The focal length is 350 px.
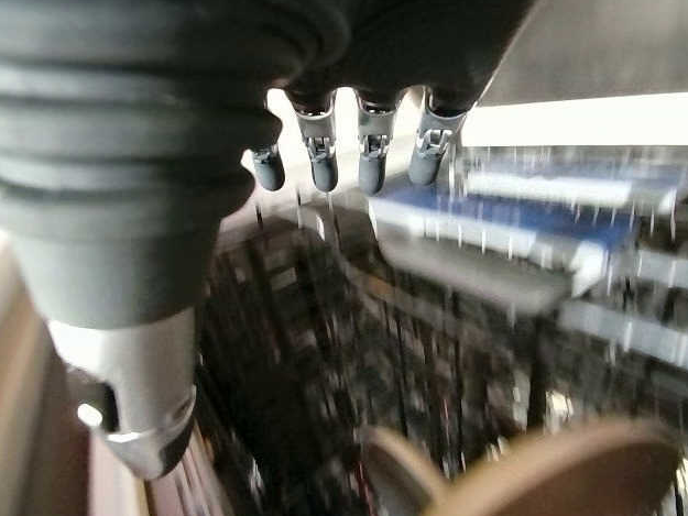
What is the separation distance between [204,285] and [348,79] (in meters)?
0.06

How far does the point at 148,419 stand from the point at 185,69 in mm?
73

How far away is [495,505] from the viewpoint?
0.14 metres

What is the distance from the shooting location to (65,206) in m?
0.05

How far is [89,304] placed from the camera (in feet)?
0.19

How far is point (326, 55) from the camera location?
69 mm

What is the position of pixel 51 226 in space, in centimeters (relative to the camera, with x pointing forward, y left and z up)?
(5.0, 4.4, 0.5)

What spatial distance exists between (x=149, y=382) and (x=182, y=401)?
1.2cm

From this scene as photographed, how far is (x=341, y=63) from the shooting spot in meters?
0.08

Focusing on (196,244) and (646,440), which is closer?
(196,244)

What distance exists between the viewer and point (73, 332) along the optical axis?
0.06 metres

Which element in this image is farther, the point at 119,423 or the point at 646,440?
the point at 646,440

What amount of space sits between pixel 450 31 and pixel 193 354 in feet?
0.29

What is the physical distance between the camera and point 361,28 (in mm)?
65

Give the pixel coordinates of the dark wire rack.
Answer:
(321, 358)

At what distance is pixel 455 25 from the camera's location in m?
0.07

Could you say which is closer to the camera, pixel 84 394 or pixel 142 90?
pixel 142 90

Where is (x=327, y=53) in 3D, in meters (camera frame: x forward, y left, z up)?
(0.068, 0.003, 0.038)
